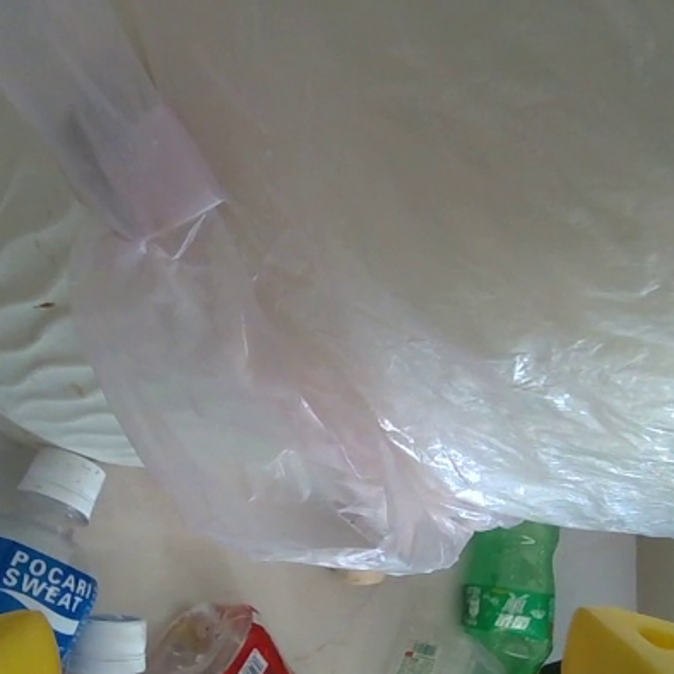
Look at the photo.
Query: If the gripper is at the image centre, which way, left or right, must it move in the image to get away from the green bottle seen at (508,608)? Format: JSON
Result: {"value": "left"}
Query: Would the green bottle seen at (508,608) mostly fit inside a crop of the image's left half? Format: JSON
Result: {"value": "no"}
